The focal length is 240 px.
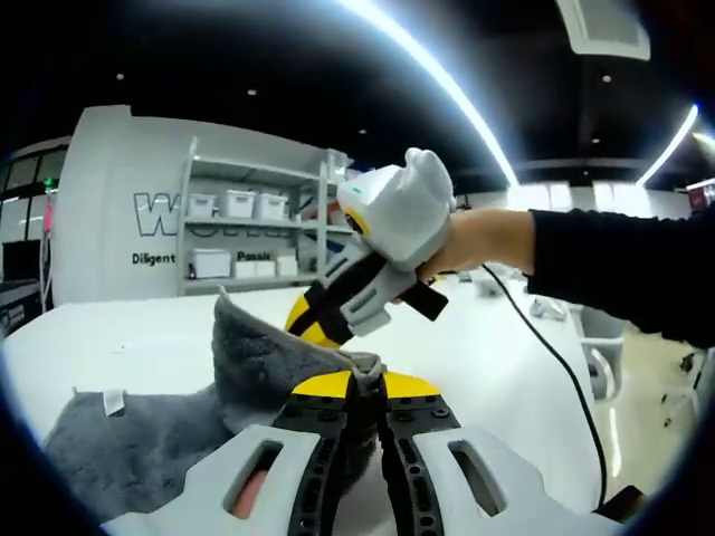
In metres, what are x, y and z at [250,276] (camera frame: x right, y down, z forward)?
(-1.174, 0.096, 2.314)

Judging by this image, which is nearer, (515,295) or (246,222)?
(515,295)

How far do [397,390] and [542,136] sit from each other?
472.4cm

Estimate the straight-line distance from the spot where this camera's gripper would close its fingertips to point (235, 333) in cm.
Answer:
8.4

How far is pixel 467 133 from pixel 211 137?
3.822 m

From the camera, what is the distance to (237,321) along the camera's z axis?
13.8 centimetres

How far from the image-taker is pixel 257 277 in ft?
7.668

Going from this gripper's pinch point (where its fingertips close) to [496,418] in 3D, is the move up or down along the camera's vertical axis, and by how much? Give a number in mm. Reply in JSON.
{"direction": "down", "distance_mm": 106}

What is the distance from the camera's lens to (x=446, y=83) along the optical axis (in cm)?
169.5

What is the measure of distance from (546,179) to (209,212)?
6.532 m

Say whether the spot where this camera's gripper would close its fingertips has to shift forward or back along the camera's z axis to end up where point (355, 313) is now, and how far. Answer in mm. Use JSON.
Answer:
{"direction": "forward", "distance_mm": 78}

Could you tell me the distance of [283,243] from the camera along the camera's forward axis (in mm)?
2961

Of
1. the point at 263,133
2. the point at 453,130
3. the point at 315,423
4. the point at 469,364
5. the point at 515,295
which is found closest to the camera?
the point at 315,423

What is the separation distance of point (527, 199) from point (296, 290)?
5.790 meters

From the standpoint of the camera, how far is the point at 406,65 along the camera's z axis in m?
1.929

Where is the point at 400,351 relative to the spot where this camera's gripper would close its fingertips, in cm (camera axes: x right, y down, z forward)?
(7.0, 9.7, 27.2)

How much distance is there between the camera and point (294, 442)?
5.9 cm

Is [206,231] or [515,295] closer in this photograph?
[515,295]

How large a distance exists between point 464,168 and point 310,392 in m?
5.454

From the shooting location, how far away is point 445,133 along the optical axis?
10.936 ft

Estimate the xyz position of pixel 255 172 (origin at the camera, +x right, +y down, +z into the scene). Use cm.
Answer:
(-113.8, -101.1, 220.6)

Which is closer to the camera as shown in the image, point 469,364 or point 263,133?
point 469,364

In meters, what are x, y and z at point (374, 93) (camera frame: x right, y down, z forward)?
(0.167, -2.256, 2.469)

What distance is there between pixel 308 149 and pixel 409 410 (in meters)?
3.787

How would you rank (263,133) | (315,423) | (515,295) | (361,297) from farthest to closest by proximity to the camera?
(263,133), (515,295), (361,297), (315,423)

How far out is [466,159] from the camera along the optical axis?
13.481 feet

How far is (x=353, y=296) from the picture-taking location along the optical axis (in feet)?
0.715
